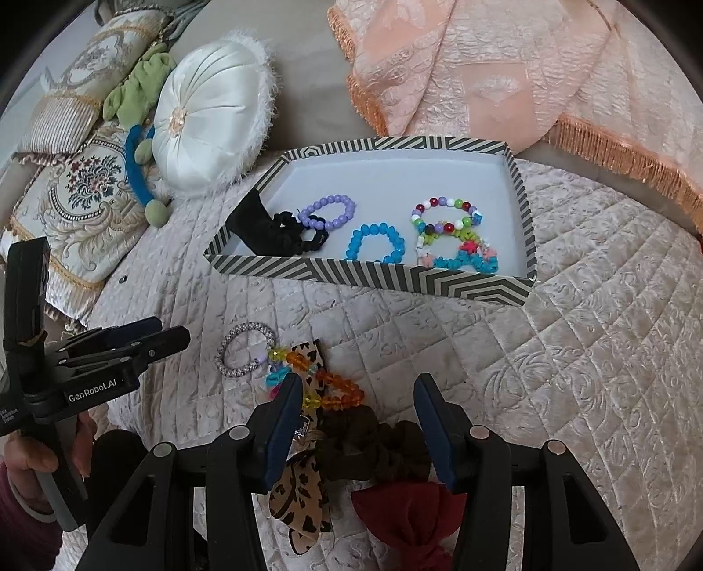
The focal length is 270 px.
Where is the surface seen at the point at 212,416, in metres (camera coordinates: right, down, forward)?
(-0.121, 0.090, 0.197)

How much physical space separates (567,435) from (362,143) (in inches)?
15.67

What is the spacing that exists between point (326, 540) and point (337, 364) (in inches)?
5.15

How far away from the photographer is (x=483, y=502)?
0.042 metres

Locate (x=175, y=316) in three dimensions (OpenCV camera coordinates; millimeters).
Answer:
(-224, 6, 286)

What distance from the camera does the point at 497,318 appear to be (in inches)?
7.40

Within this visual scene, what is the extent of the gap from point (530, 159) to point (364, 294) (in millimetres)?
322

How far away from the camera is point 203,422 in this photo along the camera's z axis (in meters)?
0.195

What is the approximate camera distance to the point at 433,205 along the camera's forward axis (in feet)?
0.855

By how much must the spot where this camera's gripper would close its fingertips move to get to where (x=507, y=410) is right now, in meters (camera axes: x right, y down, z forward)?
(0.101, 0.029, 0.022)

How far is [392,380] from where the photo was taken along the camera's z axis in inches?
7.27

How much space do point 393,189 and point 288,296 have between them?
173mm

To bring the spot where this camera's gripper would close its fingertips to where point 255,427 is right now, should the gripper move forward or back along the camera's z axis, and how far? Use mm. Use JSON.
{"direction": "back", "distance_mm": 52}

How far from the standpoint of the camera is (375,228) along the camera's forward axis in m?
0.258

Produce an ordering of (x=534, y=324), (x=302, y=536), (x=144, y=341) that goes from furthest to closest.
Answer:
1. (x=534, y=324)
2. (x=144, y=341)
3. (x=302, y=536)

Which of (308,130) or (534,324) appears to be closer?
(534,324)

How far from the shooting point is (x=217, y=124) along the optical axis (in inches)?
13.51

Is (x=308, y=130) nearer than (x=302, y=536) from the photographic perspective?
No

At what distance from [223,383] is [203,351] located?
5.0cm

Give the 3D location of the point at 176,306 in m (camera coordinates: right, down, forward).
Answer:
(-0.227, -0.007, 0.295)

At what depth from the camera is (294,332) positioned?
22.7 centimetres

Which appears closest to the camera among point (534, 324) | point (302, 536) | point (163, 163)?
point (302, 536)

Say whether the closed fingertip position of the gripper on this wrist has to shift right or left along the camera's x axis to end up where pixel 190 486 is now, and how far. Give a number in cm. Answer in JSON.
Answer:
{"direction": "left", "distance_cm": 4.9}

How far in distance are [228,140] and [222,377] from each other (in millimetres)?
398

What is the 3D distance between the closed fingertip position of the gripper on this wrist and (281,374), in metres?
0.094

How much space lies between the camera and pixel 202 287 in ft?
0.987

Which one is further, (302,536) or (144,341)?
(144,341)
